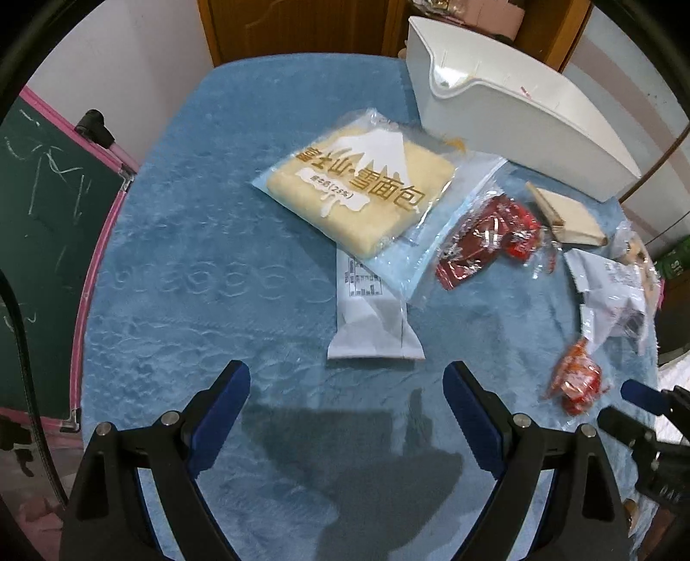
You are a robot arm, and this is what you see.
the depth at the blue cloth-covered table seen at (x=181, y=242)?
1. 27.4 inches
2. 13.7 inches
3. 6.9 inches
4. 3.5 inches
3

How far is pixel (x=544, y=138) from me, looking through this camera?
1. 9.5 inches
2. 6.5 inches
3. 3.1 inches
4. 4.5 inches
2

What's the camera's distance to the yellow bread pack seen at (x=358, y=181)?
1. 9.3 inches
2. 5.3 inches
2

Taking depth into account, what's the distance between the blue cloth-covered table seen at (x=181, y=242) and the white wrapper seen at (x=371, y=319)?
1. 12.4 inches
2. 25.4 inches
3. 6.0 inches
3

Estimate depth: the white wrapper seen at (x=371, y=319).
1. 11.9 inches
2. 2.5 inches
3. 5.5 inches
3

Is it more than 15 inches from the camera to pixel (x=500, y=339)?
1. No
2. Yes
1

